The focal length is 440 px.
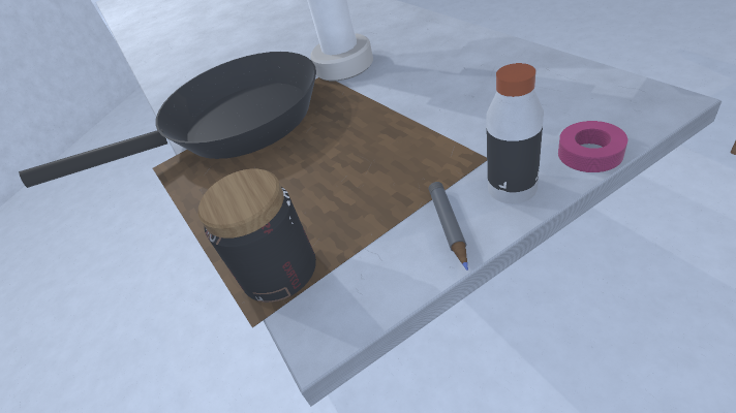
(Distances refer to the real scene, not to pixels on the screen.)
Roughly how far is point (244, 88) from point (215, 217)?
0.441 m

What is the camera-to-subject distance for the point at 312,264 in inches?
15.81

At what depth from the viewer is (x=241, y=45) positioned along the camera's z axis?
0.870 meters

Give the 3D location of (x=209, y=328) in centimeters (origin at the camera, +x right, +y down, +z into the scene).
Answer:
(-56.3, 43.1, 151.5)

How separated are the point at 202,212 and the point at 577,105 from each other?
0.426m

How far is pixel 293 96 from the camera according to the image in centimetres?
66.2

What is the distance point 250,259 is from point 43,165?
36.7cm

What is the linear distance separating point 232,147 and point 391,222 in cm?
24.8

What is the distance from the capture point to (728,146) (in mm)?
1650

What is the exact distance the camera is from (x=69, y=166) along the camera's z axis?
535 mm

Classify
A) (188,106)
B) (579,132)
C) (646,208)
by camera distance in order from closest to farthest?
(579,132)
(188,106)
(646,208)

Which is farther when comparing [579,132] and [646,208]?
[646,208]

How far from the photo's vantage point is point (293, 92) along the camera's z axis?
2.203 ft

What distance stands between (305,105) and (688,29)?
2482 mm

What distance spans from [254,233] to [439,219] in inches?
6.91

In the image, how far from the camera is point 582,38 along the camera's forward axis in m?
2.404

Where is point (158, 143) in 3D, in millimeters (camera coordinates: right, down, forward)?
(-286, -86, 583)

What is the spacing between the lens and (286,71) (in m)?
0.691

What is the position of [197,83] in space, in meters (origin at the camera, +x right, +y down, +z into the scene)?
(-0.275, -0.197, 0.689)

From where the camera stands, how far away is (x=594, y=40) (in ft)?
7.753

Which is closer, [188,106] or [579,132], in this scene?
[579,132]

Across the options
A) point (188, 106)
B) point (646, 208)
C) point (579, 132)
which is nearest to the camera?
point (579, 132)
